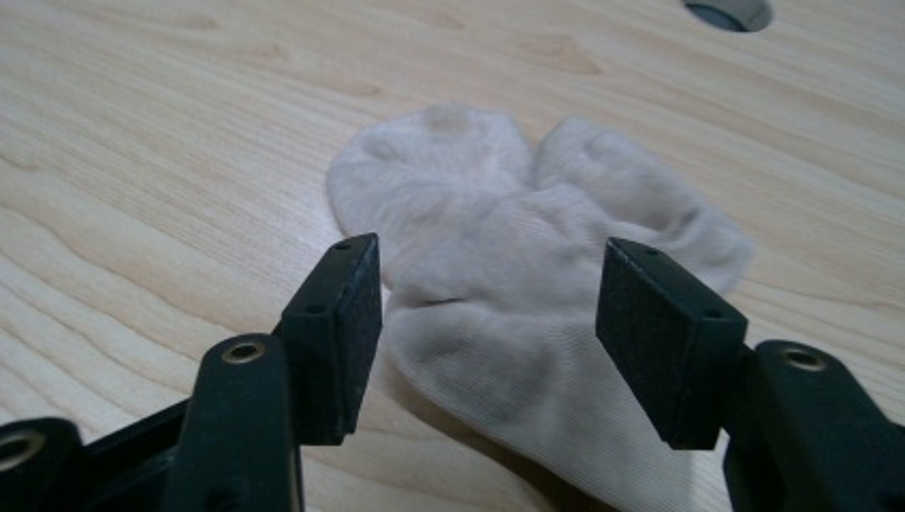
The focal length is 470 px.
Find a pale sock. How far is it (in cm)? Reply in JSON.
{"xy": [511, 229], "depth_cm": 12.6}
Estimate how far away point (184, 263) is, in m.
0.152
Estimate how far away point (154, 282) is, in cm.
14.8
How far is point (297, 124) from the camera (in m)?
0.183
